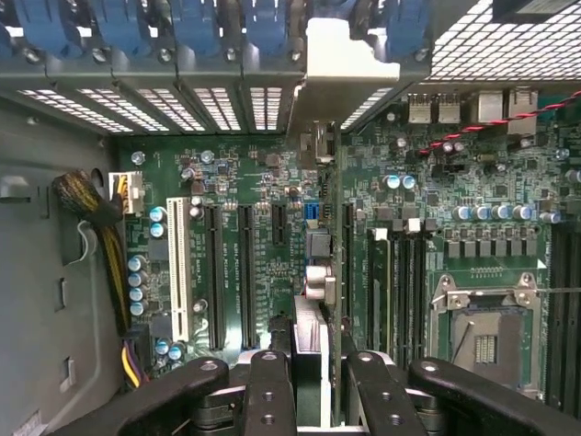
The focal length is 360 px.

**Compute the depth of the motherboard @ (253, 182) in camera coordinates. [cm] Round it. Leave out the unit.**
23

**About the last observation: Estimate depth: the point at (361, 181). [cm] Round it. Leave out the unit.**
23

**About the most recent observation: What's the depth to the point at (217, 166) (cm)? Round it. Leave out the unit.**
22

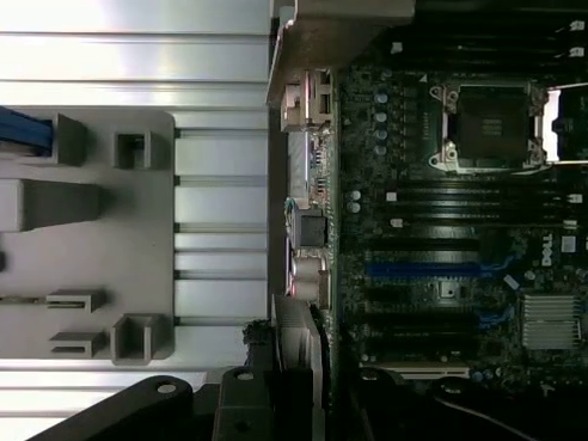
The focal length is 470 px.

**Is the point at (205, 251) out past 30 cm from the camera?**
yep

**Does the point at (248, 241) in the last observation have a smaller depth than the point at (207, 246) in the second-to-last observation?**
nope

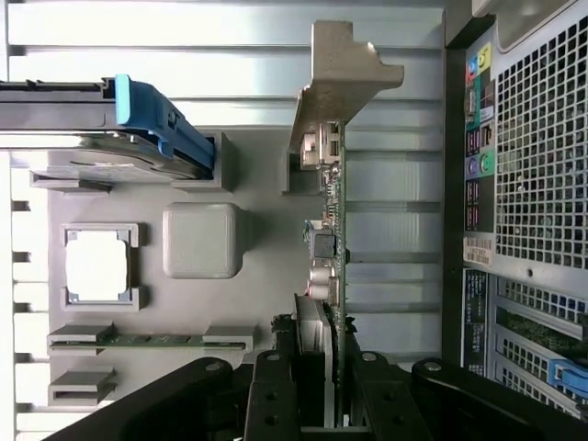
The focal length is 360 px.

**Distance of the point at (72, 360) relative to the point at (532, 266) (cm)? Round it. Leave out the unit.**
32

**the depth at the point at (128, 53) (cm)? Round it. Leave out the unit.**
28

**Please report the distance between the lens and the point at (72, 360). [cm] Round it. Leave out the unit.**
28

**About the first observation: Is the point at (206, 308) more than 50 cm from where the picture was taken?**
nope

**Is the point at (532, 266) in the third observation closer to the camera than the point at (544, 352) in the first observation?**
yep

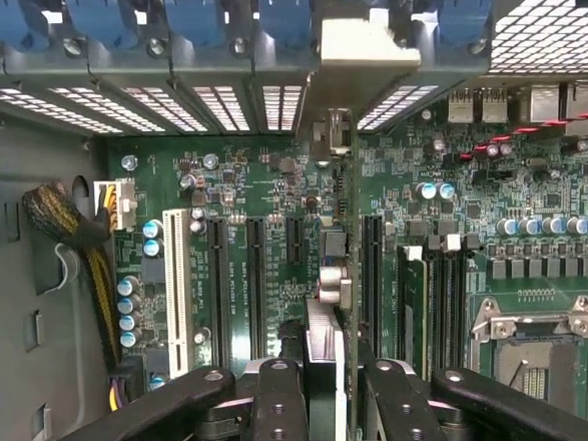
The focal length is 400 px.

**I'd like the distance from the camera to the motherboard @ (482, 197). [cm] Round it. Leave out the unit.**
22

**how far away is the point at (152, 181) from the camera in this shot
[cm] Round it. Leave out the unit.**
21

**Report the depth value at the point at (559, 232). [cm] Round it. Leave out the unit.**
22

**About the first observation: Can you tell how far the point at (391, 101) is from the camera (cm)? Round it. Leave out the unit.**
15

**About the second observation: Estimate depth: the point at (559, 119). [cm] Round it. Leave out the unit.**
38

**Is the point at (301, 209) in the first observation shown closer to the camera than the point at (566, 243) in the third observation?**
nope

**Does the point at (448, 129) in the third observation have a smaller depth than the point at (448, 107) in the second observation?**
yep

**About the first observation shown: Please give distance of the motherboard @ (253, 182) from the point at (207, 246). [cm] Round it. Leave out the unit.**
5

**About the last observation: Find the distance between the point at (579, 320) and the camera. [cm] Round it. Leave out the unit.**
22

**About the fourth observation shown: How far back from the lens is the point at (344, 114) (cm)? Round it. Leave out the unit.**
12

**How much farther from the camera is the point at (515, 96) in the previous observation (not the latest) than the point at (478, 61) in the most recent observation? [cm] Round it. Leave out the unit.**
10

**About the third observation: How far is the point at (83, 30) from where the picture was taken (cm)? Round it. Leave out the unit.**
28

